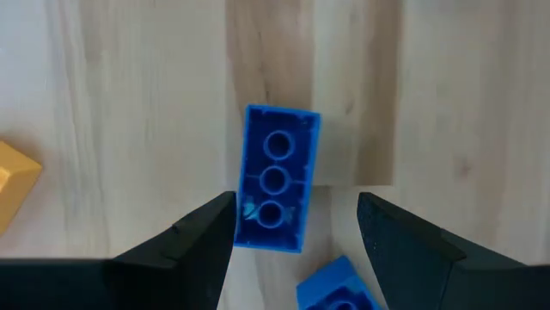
I'm aiming for the blue block near <275, 175>: left or right from here? left
